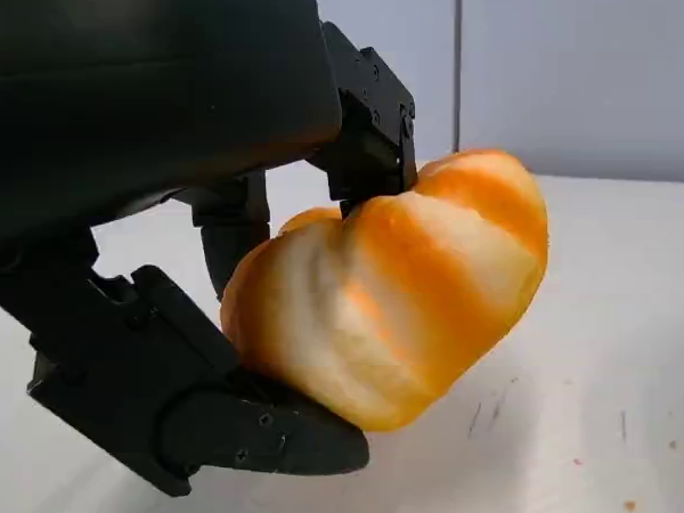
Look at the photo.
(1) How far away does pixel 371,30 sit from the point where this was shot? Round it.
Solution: 43cm
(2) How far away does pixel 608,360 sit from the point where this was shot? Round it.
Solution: 21cm
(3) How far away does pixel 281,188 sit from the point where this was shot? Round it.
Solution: 44cm
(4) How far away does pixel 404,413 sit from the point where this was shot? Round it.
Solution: 11cm
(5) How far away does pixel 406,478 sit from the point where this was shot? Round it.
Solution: 16cm
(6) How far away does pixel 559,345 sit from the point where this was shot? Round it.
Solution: 22cm
